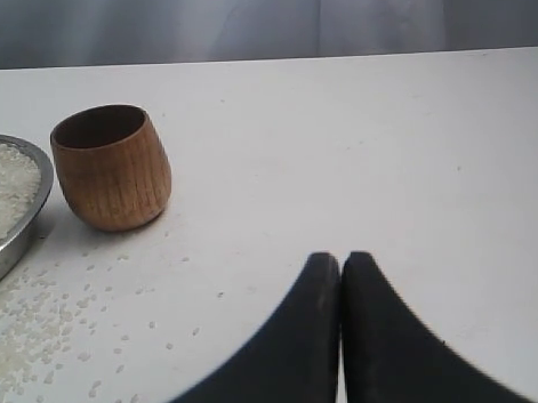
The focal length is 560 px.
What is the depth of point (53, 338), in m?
0.340
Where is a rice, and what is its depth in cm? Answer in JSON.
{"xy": [3, 178], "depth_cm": 42.5}
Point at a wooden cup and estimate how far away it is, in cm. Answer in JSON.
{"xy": [112, 167], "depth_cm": 38.3}
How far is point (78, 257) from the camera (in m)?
0.400
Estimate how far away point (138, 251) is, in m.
0.403
